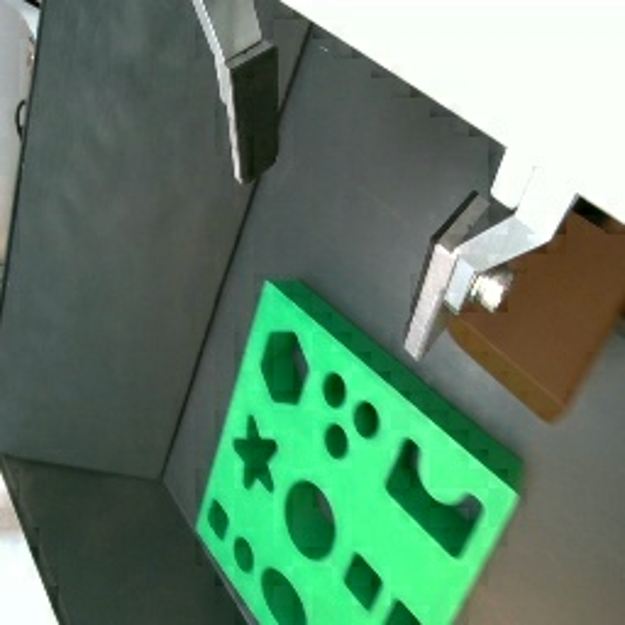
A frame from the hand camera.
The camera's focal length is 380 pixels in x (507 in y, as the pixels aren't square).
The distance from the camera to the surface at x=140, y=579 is 44cm.
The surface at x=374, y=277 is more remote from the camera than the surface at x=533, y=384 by 16cm.
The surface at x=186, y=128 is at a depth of 37cm.
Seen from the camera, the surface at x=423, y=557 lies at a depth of 28cm.
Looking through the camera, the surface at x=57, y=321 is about 42cm away.
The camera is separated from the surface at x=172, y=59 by 35cm.
